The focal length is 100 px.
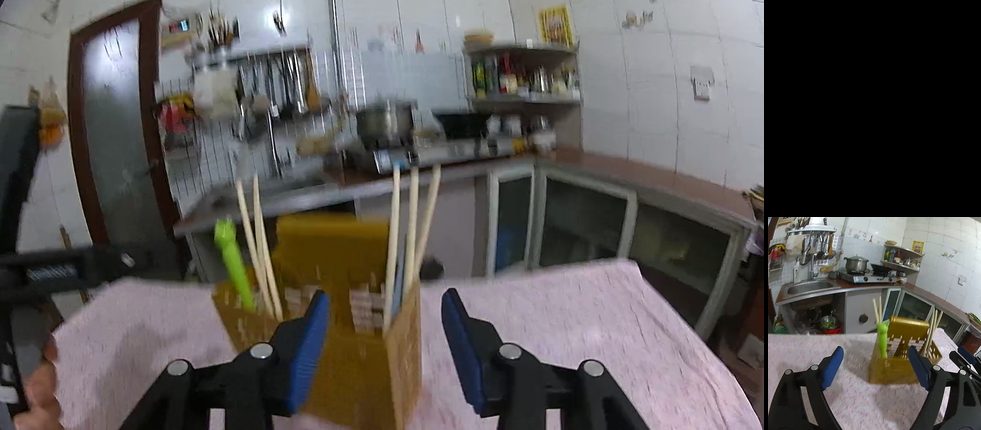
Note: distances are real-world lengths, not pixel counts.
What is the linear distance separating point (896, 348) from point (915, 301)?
4.170 feet

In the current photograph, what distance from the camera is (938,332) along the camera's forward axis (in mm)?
510

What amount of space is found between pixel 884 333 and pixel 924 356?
14.3 cm

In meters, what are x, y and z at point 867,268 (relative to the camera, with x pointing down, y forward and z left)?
(-0.890, 1.471, 0.112)

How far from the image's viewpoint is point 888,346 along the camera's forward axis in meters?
0.26

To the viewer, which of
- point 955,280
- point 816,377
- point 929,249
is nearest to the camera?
point 816,377

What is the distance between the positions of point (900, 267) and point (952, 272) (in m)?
1.05

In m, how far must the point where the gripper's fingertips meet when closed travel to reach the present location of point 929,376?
0.08

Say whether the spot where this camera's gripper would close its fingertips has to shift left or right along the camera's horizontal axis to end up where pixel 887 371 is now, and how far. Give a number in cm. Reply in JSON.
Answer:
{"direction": "right", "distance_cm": 2.6}

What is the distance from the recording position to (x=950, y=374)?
0.200ft

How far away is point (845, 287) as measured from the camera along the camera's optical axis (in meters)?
0.84

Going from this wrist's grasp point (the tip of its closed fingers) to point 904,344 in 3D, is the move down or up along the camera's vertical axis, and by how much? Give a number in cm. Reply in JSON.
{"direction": "down", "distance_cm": 2.4}

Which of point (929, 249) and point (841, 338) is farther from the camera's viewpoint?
point (929, 249)

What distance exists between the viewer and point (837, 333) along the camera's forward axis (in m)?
1.09

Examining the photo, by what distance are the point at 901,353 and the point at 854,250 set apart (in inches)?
57.84

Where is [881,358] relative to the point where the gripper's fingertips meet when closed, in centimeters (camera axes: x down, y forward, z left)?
(3.1, 4.2, -1.3)

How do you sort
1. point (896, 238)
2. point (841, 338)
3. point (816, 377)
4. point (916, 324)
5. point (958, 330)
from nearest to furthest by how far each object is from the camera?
point (816, 377)
point (916, 324)
point (841, 338)
point (958, 330)
point (896, 238)

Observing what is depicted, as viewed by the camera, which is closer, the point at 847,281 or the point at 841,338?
the point at 841,338

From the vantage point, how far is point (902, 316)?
158.6cm

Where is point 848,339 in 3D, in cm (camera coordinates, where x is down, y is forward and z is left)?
(5.7, 35.9, 9.5)

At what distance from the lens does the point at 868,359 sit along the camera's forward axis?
0.31 m

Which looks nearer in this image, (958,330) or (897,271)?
(958,330)

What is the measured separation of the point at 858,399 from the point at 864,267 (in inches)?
45.53

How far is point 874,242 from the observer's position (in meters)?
1.26

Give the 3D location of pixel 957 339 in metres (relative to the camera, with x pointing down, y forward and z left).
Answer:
(0.219, 0.974, -1.082)

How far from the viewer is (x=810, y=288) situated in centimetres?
75.0

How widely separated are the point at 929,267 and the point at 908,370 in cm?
192.3
